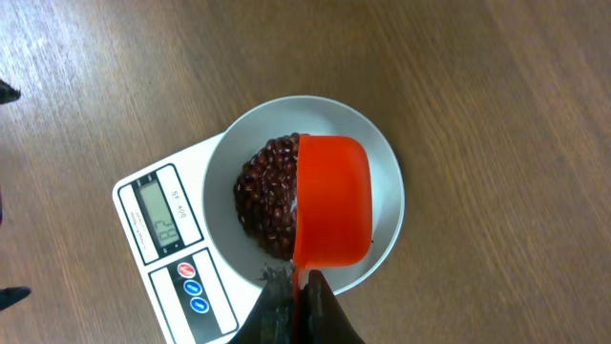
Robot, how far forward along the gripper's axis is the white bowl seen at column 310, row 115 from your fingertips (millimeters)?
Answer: 133
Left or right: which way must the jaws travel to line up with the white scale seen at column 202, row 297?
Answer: left
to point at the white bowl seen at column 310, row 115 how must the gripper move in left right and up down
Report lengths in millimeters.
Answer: right 4; up 19
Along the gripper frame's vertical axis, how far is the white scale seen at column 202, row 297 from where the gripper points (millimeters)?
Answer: down 119
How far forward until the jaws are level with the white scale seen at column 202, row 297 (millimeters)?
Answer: 106
